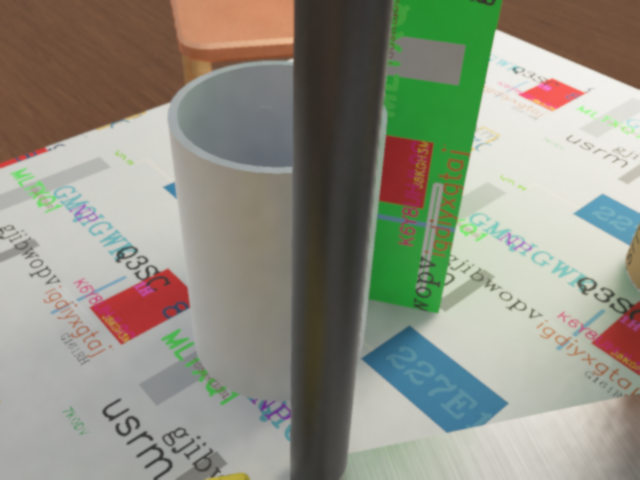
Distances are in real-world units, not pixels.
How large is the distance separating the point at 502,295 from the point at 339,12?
22.0cm

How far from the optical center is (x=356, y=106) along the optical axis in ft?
0.473

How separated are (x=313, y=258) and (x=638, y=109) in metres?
0.367

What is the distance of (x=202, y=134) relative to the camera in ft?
0.846

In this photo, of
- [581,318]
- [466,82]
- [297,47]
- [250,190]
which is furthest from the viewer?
[581,318]

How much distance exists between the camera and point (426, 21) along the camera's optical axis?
232 mm

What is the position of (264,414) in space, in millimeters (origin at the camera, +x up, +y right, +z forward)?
(-67, -21, 271)

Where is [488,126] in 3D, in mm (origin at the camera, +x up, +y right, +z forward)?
(70, 104, 438)

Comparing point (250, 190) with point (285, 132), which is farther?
point (285, 132)

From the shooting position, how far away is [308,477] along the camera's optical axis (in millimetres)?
234

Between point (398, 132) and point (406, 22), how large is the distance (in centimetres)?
4.2

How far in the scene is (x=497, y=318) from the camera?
31.3 cm

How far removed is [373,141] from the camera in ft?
0.503

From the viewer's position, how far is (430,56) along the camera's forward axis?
239mm

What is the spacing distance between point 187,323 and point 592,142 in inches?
10.66

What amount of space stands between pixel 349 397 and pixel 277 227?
0.056 meters

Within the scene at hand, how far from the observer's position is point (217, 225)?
0.736 ft

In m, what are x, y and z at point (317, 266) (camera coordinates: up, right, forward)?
(-0.006, -0.001, 0.173)

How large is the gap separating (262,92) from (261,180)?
0.068m

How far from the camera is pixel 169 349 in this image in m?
0.294

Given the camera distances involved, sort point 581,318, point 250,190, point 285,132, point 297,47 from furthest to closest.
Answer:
point 581,318, point 285,132, point 250,190, point 297,47

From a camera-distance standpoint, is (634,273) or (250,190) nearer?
(250,190)

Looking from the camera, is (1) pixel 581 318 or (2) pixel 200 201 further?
(1) pixel 581 318
